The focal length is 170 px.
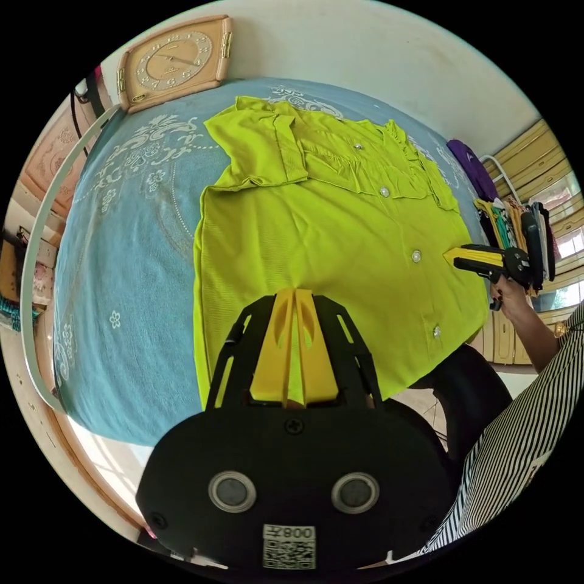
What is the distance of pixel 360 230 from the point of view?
0.769 ft

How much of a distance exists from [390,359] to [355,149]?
1.335 feet

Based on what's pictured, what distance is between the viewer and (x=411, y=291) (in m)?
0.239

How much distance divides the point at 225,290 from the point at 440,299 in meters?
0.357

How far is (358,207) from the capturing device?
242 millimetres

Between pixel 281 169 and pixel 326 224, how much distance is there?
0.360 ft

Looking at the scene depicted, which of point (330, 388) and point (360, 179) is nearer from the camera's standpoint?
point (330, 388)

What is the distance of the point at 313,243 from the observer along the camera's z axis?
0.218 meters

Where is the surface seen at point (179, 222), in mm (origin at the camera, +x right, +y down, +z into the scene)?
(-157, -103, 191)

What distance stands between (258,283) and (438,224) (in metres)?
0.419

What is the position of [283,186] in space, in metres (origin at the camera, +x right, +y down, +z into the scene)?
(-0.016, -0.165, 0.222)

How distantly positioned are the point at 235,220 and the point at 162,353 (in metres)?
0.190

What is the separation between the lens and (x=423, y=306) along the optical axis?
239 mm

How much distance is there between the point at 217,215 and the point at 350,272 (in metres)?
0.187

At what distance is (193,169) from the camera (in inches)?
8.06

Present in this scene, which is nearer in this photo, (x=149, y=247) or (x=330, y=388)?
(x=330, y=388)

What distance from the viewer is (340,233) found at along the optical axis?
0.746 ft

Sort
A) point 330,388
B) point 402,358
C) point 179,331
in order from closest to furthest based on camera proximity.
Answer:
point 330,388 < point 179,331 < point 402,358

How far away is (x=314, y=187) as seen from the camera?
9.19 inches

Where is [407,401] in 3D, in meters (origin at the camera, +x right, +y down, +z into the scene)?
(0.765, 0.700, 0.878)

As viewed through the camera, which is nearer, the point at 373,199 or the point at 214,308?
the point at 214,308

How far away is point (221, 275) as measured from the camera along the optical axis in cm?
18.2

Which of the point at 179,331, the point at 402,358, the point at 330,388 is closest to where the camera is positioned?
the point at 330,388
